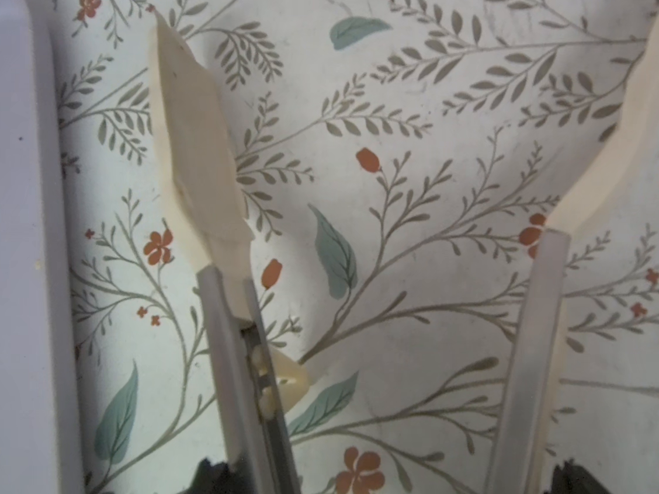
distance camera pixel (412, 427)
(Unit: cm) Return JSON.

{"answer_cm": 11.7}

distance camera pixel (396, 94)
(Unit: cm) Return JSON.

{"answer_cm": 13.9}

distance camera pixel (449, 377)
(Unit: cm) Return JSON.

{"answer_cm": 11.5}

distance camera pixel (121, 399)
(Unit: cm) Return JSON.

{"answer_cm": 15.5}

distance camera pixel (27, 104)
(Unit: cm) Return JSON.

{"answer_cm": 19.4}

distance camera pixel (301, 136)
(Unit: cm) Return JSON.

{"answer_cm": 14.9}

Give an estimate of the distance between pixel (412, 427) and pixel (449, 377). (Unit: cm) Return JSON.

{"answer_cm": 1.8}

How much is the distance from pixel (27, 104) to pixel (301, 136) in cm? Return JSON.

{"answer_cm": 12.5}

